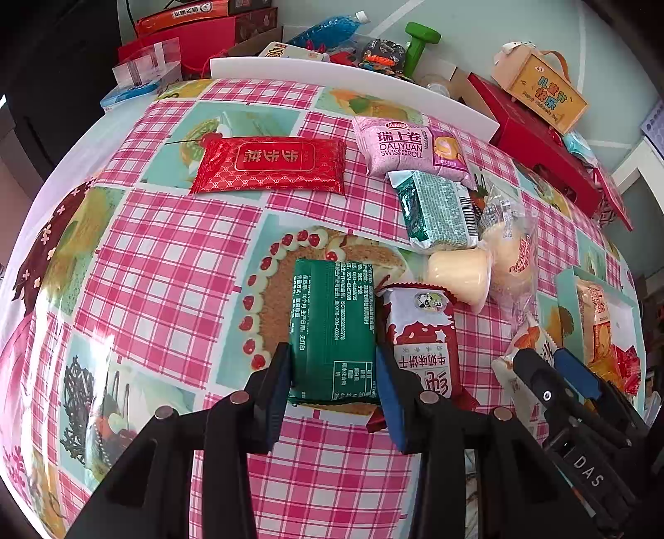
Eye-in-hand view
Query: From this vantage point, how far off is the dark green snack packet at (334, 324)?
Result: around 117 mm
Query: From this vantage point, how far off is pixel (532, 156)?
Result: around 293 mm
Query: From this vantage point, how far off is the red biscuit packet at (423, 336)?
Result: around 126 mm
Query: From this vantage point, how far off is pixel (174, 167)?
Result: around 168 mm
